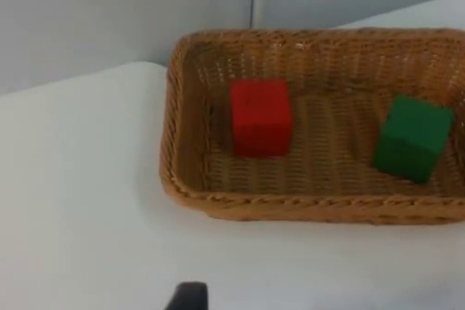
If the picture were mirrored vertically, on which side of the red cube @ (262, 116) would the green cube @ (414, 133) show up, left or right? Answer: Right.
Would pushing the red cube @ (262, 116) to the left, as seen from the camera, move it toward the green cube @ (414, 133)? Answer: No.
